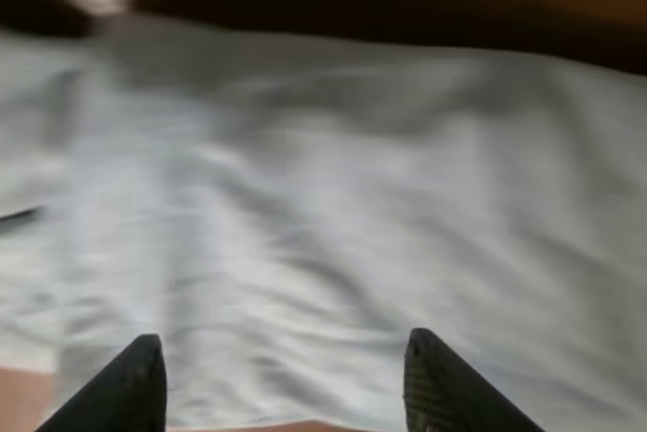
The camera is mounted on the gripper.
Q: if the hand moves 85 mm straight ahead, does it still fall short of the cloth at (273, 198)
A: No
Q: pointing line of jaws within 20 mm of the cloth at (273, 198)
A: Yes
